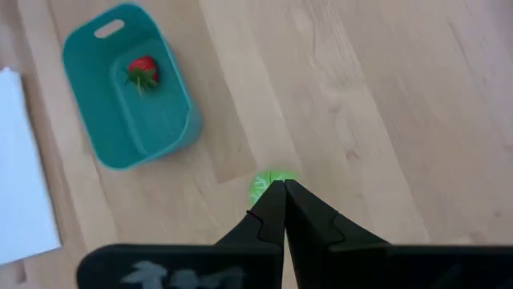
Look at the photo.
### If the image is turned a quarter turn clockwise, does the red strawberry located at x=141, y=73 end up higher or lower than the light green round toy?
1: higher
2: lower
1

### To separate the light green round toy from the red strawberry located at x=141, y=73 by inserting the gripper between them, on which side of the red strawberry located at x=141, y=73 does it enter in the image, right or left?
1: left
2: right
2

